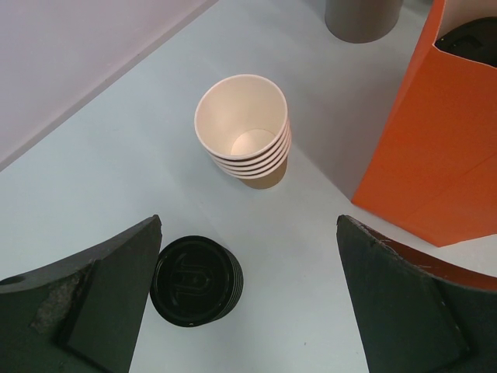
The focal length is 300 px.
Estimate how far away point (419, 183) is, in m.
0.235
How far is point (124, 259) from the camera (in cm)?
10.7
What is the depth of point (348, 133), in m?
0.402
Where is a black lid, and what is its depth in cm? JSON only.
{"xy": [194, 280], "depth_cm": 31.9}
